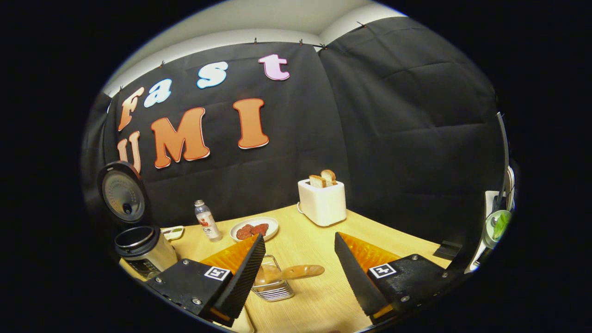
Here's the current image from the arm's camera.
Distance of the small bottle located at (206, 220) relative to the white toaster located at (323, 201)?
The estimated distance from the small bottle located at (206, 220) to the white toaster located at (323, 201) is 44.6 cm.
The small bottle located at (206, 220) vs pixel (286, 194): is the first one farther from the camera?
no
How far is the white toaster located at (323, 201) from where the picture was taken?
The white toaster located at (323, 201) is at a depth of 47.4 cm.
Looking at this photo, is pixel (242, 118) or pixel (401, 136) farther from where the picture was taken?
Looking at pixel (242, 118) and pixel (401, 136), the one further back is pixel (242, 118).
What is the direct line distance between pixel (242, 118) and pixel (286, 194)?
Pixel (286, 194) lies at a distance from pixel (242, 118) of about 54.2 cm.
